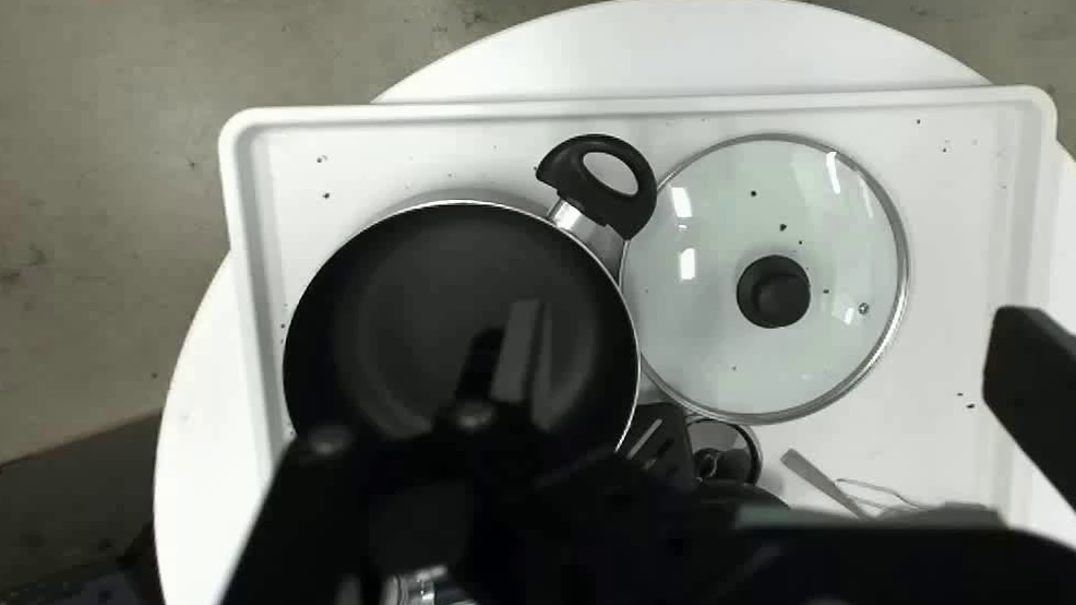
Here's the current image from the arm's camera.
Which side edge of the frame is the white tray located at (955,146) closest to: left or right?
right
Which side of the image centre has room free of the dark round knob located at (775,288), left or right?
left
